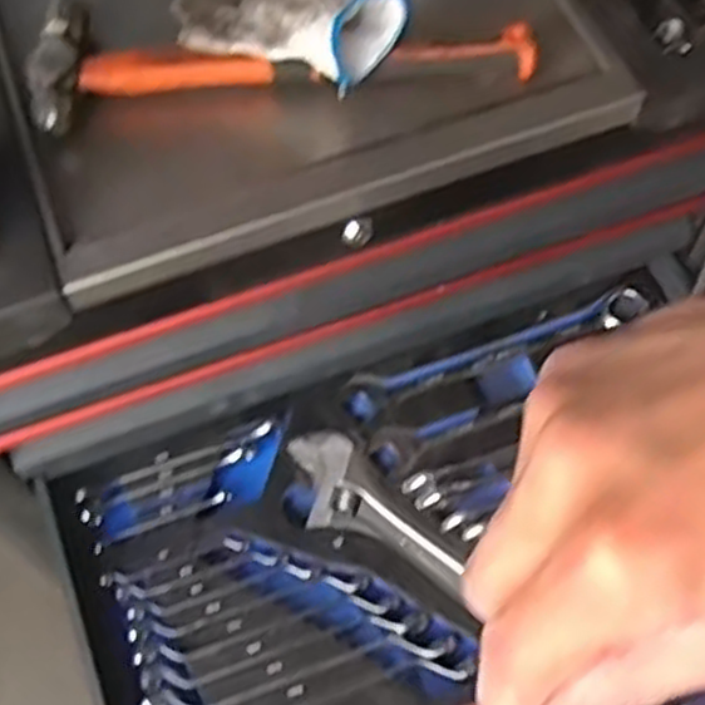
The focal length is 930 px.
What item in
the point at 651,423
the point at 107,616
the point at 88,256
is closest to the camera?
the point at 651,423

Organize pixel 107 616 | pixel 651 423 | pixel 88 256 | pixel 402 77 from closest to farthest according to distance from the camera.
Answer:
pixel 651 423
pixel 88 256
pixel 402 77
pixel 107 616

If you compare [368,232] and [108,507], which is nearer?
[368,232]

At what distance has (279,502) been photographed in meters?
0.761

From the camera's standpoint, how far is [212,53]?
0.605 meters

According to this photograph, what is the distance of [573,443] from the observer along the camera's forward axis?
199 millimetres

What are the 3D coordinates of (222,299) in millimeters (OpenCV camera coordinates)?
(-89, -36, 634)

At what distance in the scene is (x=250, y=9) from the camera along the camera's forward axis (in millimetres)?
621

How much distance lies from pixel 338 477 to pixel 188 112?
316 millimetres

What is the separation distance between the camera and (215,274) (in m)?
0.602

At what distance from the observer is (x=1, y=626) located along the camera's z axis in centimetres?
147.4

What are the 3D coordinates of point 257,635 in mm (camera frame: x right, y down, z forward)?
(-74, 221, 707)

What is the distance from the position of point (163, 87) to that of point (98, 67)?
1.73 inches

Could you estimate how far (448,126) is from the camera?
23.91 inches

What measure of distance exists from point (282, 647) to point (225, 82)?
0.416 metres

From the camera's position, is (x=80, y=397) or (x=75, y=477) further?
(x=75, y=477)

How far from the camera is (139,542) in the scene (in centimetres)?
74.3

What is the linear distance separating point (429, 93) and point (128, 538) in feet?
1.363

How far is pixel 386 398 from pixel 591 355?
582 millimetres

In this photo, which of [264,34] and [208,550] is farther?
[208,550]

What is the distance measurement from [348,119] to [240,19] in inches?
3.83

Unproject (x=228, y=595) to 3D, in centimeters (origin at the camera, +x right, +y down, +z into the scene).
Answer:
(-9.9, 19.5, 72.6)

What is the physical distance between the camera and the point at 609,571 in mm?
181
